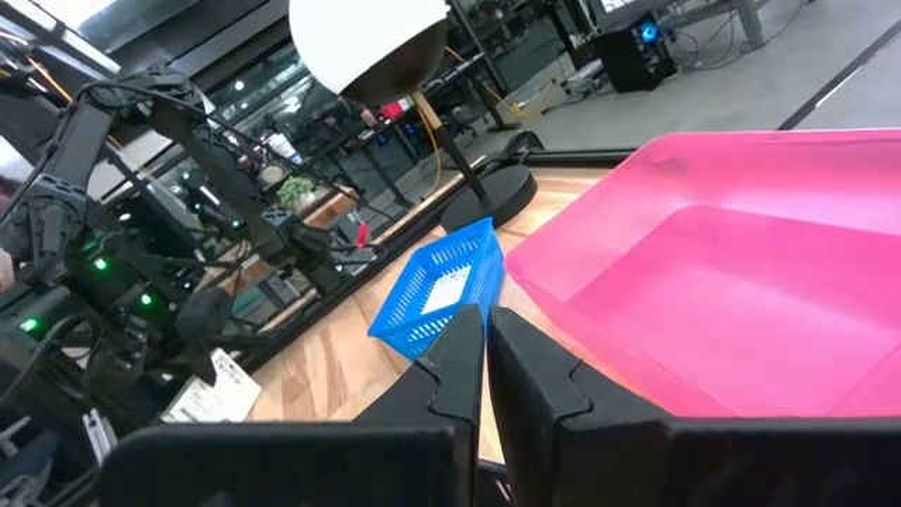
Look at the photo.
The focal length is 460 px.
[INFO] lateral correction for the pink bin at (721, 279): right
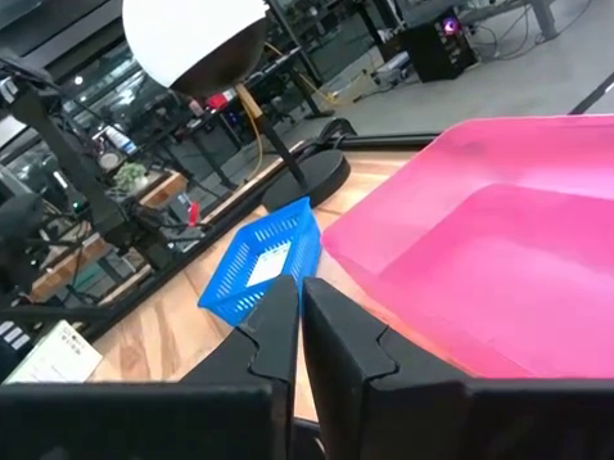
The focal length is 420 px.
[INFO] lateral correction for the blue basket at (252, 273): left
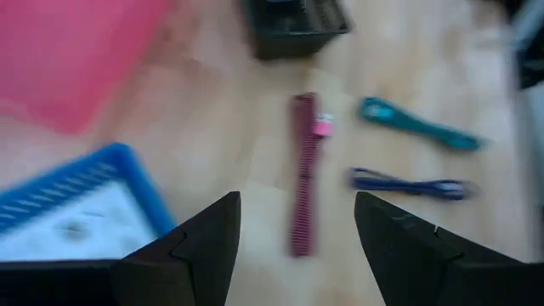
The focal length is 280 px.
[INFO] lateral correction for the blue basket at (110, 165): left
